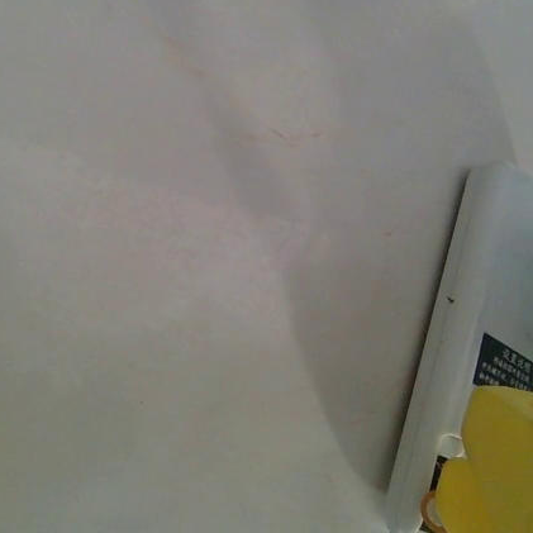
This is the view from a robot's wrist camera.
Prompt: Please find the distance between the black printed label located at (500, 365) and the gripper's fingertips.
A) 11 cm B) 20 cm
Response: A) 11 cm

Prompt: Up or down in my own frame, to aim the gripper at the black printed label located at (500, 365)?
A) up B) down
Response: B) down

